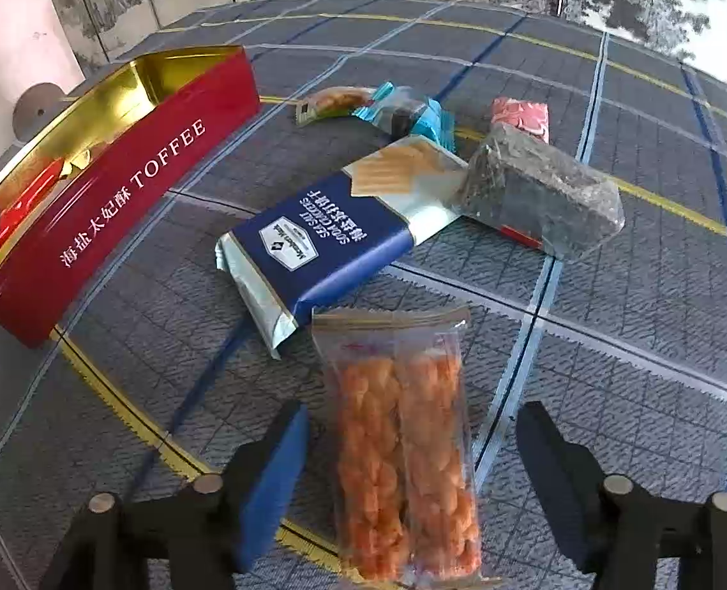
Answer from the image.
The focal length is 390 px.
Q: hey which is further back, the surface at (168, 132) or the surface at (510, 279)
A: The surface at (168, 132)
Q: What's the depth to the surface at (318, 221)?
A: 6.3 inches
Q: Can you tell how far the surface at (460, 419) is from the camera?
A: 4.3 inches
